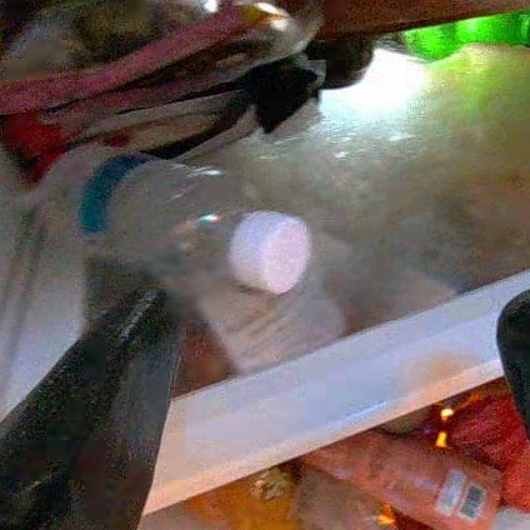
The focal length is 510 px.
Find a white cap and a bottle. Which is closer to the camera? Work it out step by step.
White cap: pixel (271, 243), depth ≈ 17.5 cm
Bottle: pixel (446, 490), depth ≈ 31.3 cm
Comparison: 17.5 < 31.3
Closer: white cap
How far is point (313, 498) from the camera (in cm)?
32.0
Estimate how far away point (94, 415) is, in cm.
6.4
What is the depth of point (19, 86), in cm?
33.1
